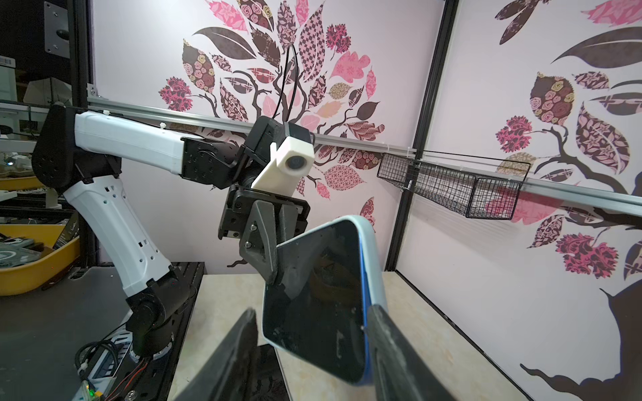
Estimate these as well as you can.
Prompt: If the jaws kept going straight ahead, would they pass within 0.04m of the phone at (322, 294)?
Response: Yes

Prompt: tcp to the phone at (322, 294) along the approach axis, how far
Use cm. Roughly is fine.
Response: About 3cm, forward only.

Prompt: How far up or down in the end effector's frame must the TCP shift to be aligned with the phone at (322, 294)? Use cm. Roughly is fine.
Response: The gripper should go 2cm down.

